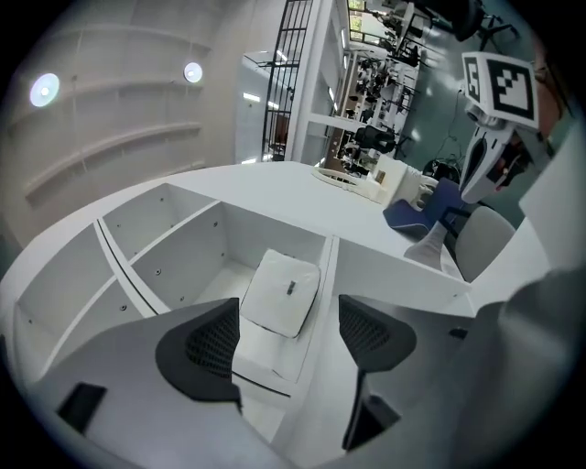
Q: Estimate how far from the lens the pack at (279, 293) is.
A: 147 mm
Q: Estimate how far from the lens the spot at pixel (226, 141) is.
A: 3870 mm
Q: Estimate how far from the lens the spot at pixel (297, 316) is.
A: 138 mm
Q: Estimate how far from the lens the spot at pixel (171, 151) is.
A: 2947 mm
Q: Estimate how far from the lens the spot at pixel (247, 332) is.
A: 314 mm
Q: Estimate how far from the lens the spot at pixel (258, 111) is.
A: 3626 mm
